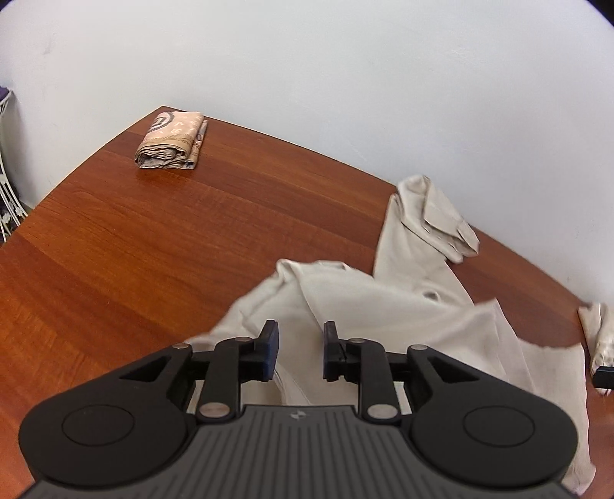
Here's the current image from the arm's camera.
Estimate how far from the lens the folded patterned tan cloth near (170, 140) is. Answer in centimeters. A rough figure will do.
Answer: 33 centimeters, roughly.
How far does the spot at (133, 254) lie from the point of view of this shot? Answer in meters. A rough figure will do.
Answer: Estimated at 0.26 meters.
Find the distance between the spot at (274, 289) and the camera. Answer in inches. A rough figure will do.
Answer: It's 10 inches away.
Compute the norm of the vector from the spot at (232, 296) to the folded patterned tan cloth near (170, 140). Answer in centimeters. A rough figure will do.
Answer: I'd say 23 centimeters.
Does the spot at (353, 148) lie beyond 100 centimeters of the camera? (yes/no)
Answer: no
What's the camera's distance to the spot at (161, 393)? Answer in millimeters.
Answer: Depth: 62 millimeters.
